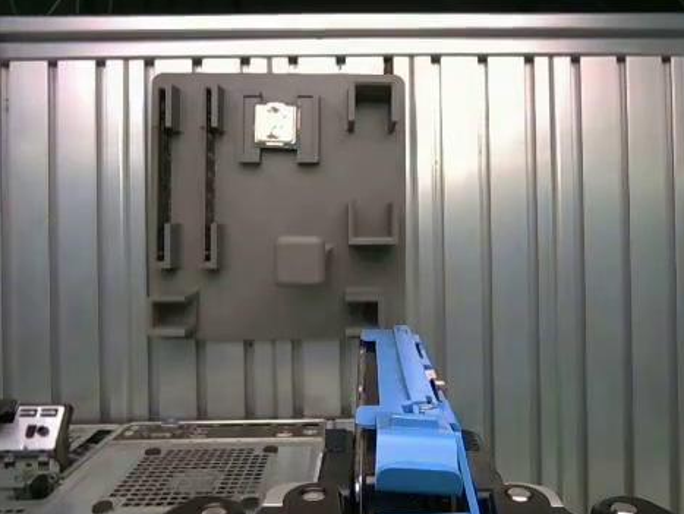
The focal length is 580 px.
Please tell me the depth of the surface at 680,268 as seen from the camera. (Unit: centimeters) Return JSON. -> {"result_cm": 48.1}
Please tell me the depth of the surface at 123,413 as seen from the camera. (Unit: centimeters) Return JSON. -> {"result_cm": 49.2}
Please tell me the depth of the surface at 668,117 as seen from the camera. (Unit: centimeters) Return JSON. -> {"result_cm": 47.8}
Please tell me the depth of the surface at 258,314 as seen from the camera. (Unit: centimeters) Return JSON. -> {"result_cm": 48.1}
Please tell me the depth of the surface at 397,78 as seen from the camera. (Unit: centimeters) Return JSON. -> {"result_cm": 45.0}
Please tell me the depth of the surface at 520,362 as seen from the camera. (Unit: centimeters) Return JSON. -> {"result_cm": 48.5}
